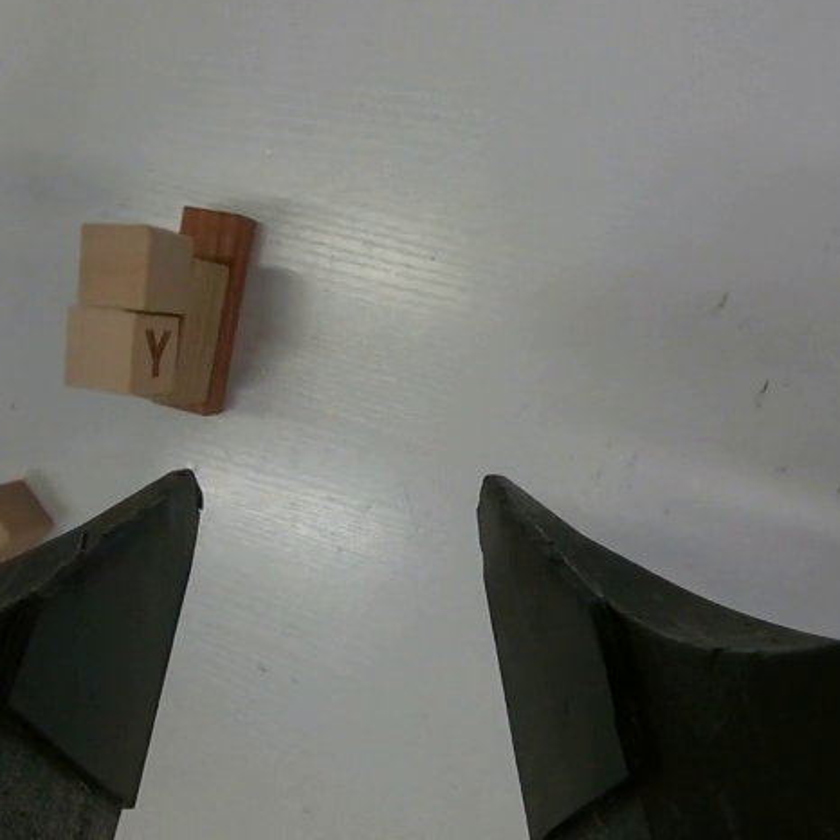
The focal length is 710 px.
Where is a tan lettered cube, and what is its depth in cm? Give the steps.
Position in the image: (119, 352)
Edges: (67, 345), (178, 358)
Span in the image = √((178 - 67)² + (358 - 345)²) = 112 px
Real span ≈ 4.1 cm
Distance from the camera = focal length · real span / span in the image = 710 · 4.1 / 112 = 26.0 cm
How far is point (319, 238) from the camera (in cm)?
30.6
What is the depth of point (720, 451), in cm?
26.3
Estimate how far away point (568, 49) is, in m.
0.270
